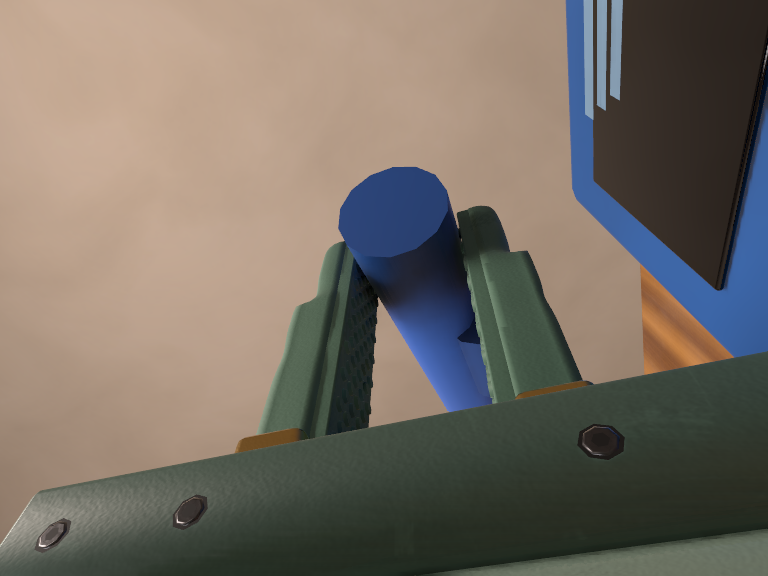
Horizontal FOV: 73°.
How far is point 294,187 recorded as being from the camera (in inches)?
51.84

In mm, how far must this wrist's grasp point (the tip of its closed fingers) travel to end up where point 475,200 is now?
1300

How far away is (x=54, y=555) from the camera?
0.07 meters

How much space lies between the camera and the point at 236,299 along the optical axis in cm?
145.0

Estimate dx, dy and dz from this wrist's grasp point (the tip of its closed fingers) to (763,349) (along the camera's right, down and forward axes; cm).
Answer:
(14.9, 3.6, 6.4)

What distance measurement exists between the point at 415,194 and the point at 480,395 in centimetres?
10.5

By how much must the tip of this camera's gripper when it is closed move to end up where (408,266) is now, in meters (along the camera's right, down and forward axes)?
(-0.003, 0.005, -0.029)

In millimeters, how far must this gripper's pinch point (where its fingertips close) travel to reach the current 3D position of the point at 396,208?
29

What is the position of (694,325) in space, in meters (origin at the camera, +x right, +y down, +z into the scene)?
(0.209, 0.025, 0.347)

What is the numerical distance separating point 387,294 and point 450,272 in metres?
0.02

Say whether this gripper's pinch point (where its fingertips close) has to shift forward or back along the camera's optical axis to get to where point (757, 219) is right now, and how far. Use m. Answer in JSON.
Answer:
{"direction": "forward", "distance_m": 0.042}

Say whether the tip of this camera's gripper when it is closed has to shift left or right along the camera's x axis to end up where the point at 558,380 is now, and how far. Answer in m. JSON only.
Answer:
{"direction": "right", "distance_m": 0.018}

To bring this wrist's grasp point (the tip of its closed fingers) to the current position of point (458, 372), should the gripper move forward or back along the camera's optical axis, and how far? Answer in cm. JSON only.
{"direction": "forward", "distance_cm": 2.7}

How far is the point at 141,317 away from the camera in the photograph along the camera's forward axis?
1434mm

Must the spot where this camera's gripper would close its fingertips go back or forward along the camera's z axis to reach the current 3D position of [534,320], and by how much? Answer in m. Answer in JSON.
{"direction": "back", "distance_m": 0.057}

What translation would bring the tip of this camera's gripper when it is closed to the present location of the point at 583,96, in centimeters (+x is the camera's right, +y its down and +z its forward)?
(10.5, -10.0, 14.4)

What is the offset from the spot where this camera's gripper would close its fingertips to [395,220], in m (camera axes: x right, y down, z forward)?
(-0.006, -0.006, -0.028)

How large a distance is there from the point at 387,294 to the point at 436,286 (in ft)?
0.04

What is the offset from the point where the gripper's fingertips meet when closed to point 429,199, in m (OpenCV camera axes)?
(0.002, -0.011, -0.028)

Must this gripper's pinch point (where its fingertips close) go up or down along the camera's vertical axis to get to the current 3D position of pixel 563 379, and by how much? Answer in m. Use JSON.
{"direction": "down", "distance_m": 0.024}
